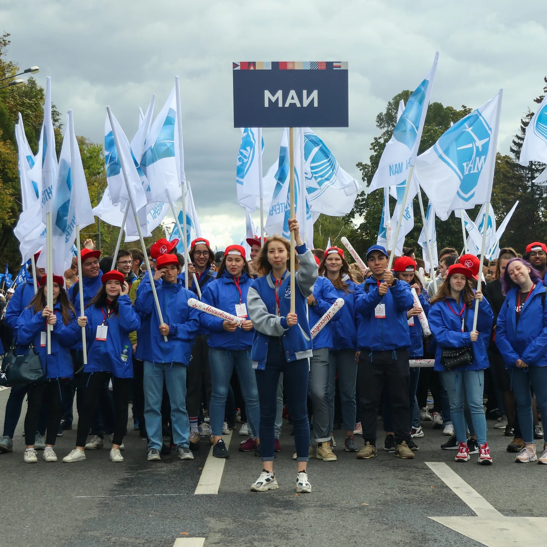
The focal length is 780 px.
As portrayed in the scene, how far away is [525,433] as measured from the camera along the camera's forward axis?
7.62 m

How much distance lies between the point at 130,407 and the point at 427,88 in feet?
22.2

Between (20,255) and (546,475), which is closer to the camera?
(546,475)

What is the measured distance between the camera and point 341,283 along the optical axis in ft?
27.4

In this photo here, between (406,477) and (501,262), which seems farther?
(501,262)

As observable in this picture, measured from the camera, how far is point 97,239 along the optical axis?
5909 centimetres

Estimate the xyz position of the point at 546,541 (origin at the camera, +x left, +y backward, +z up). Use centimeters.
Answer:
(-170, -484, -167)

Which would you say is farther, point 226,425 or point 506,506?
point 226,425

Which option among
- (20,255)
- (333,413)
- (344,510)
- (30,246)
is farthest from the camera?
(20,255)

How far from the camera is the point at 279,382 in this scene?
25.0 ft

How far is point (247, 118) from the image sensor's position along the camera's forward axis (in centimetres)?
656

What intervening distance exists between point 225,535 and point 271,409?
1.41m

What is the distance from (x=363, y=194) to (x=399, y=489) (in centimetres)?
4351

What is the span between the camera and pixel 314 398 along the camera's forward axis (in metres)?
7.66

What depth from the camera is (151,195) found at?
32.2ft

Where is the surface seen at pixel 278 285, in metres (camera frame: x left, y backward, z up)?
(-0.04, -6.32, -0.10)

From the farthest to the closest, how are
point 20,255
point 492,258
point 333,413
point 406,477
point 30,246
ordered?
point 20,255 → point 492,258 → point 30,246 → point 333,413 → point 406,477

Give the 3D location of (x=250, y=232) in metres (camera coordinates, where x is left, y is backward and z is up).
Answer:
(0.42, -14.34, 0.75)

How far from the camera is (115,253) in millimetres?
9016

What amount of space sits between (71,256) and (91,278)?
1.13 ft

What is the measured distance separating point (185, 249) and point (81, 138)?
2349 inches

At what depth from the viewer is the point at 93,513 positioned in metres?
5.58

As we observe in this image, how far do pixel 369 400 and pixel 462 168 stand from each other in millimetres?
3025
